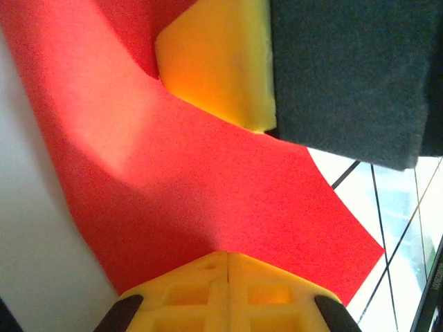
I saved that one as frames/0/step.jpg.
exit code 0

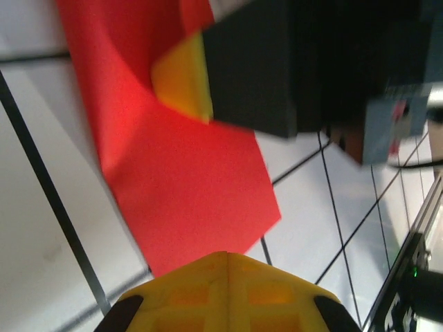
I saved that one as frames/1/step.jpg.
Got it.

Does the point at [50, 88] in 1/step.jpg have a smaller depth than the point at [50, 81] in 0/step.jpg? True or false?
false
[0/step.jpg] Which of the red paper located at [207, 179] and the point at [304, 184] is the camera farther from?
point at [304, 184]
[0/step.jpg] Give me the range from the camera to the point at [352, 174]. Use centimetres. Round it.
17
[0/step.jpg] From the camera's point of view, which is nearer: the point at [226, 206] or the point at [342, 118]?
point at [342, 118]
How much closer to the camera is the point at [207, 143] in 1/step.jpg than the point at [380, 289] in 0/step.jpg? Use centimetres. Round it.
5
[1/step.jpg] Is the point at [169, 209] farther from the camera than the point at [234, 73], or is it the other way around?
point at [169, 209]
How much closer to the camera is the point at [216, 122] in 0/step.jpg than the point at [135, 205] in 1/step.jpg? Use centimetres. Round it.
3
